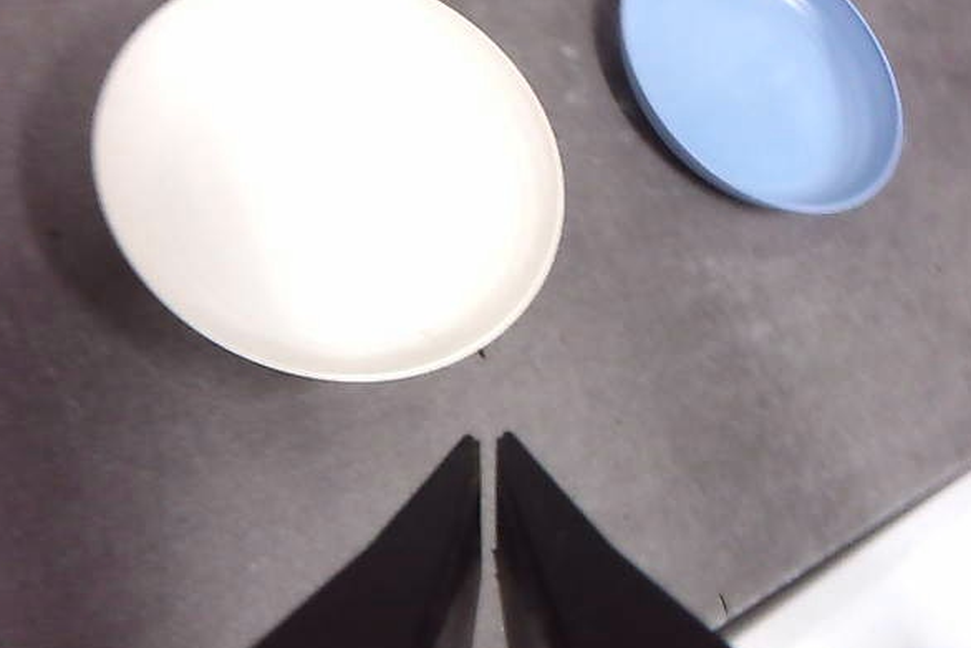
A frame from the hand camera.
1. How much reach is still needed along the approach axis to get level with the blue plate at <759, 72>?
To be level with the blue plate at <759, 72>, the gripper must still advance 38.8 cm.
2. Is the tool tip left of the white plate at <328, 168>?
No.
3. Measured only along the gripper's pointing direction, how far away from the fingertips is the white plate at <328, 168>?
The axial distance from the jaws to the white plate at <328, 168> is 23.7 cm.
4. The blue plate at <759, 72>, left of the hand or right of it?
To center on the blue plate at <759, 72>, the arm must translate right.
